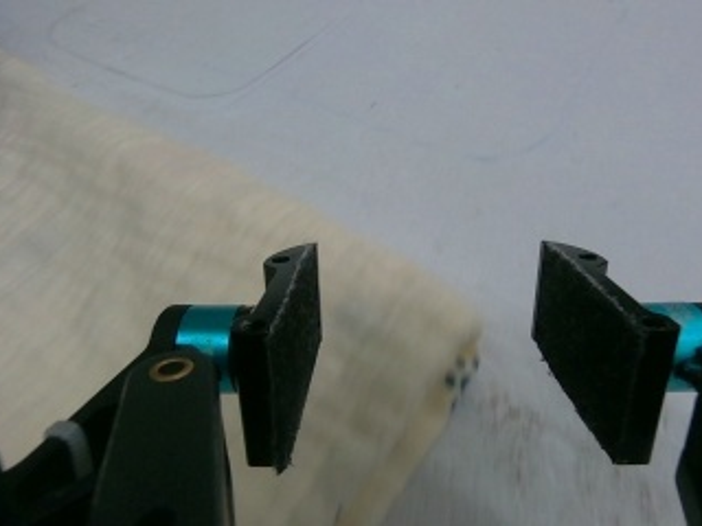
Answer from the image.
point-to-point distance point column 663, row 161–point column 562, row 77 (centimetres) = 6.3
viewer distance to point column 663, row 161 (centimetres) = 17.8
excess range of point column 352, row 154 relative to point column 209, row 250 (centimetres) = 3.0
